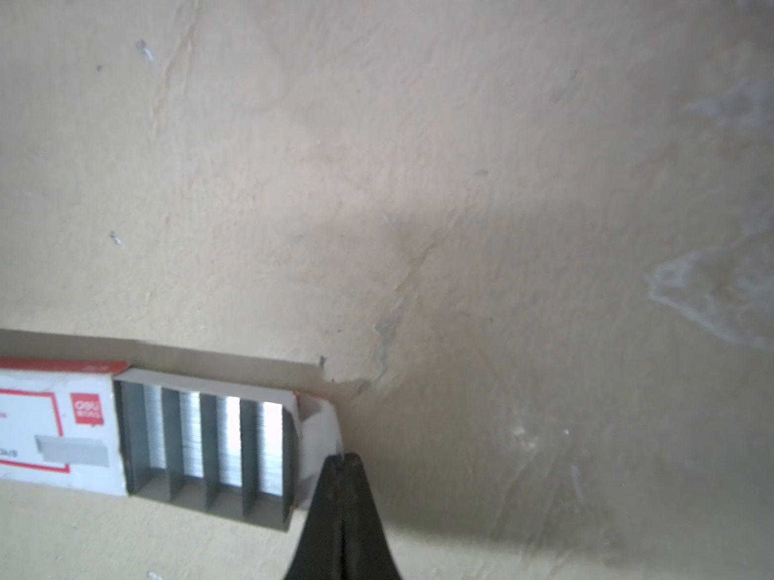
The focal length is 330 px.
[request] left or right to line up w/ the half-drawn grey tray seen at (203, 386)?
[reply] Left
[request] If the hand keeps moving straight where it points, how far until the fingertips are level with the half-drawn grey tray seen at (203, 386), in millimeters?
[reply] 18 millimetres
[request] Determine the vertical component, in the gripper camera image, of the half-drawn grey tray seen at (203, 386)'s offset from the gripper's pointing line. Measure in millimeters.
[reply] Up: 17 millimetres
